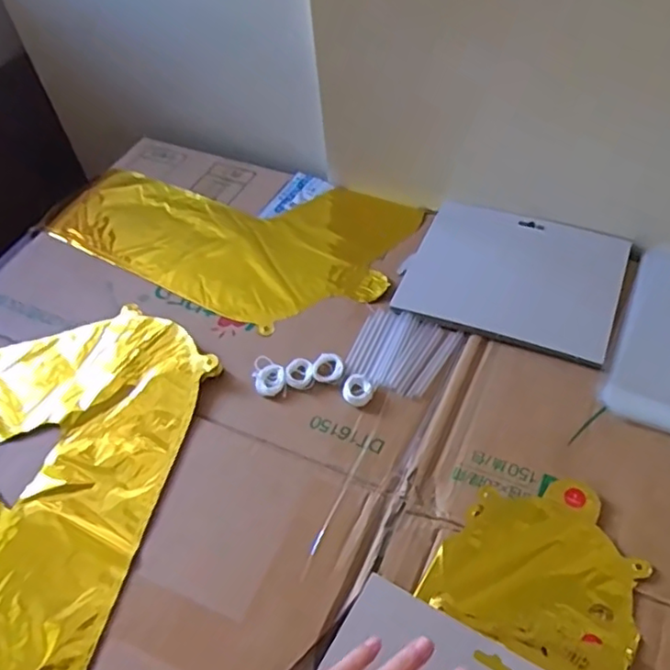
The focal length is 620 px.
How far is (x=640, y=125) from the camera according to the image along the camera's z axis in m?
0.649

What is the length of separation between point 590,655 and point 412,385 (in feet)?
0.796

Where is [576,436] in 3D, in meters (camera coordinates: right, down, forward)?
(0.194, 0.082, 0.485)

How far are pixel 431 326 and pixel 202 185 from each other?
338 mm

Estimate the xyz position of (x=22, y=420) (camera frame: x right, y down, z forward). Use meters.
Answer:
(-0.262, 0.073, 0.528)

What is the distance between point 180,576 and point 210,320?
0.243m

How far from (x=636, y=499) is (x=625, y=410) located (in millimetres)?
82

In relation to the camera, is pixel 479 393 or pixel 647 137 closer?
pixel 479 393

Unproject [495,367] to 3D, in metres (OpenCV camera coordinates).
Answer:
(0.139, 0.029, 0.535)

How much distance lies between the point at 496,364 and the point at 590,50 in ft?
1.096

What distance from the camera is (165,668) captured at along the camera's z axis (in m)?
0.397

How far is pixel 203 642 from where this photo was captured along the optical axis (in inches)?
15.93

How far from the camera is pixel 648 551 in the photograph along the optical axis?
0.416 m

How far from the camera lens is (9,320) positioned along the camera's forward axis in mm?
615

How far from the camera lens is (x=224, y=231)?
676 millimetres

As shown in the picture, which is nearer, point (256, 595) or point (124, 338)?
point (256, 595)

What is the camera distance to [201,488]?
47.6 cm

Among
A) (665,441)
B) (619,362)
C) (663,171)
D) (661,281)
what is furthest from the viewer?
(663,171)

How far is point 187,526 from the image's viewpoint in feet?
1.501

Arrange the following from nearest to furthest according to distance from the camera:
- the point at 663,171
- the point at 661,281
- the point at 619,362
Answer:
the point at 619,362 < the point at 661,281 < the point at 663,171

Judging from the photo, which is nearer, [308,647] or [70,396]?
[308,647]

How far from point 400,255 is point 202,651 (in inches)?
16.03

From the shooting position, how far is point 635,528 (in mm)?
427
